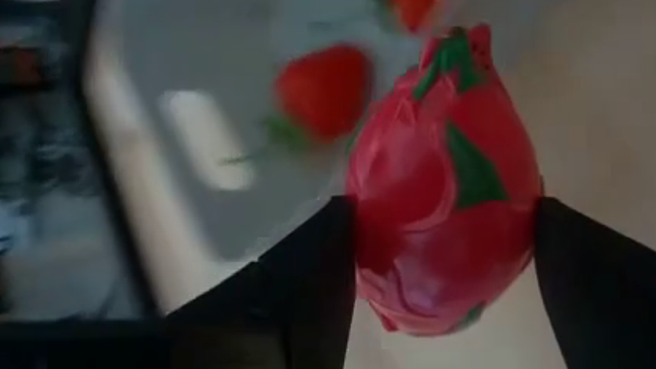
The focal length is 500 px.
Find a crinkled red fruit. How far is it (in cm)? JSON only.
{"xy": [444, 202], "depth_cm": 9.2}
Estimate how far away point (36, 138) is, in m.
2.77
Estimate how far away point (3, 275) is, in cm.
367.3
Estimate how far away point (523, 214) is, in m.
0.10
